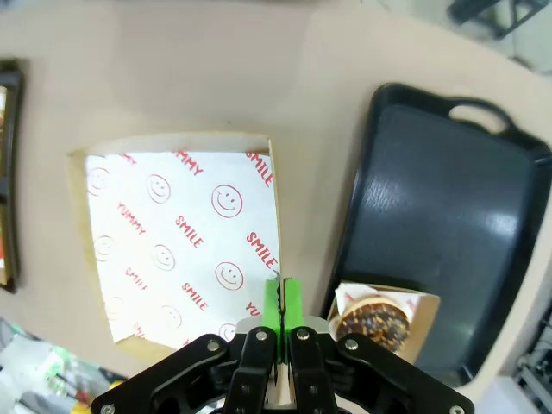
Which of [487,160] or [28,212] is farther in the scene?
[28,212]

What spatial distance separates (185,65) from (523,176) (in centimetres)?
45.5

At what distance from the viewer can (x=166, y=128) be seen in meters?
0.334

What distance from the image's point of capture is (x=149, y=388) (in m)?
0.074

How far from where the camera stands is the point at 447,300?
37.3 cm

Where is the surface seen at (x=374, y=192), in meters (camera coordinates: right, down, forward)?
(0.107, -0.024, 0.344)

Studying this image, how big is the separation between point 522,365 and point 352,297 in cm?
201.9

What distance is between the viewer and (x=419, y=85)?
0.318 meters

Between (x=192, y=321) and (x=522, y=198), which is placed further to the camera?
(x=522, y=198)

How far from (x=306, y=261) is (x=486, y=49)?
0.359 m

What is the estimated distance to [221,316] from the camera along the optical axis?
16.0 cm

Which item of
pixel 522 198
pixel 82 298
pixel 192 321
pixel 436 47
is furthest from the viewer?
pixel 82 298

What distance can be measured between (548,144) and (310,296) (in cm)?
37.8

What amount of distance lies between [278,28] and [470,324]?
18.52 inches

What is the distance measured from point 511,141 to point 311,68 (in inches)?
10.74

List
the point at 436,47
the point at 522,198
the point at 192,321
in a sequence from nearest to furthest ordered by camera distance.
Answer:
the point at 192,321 < the point at 436,47 < the point at 522,198

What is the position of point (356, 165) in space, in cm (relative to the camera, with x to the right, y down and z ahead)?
(8.6, -5.5, 34.2)

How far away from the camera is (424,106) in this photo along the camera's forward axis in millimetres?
315

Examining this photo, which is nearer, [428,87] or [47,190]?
[428,87]

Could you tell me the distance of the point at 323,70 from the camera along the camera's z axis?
319mm

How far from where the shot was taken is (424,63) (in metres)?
0.310

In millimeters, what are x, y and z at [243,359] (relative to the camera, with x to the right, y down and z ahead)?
(-11, 44, 88)

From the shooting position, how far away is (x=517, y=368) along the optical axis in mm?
1433
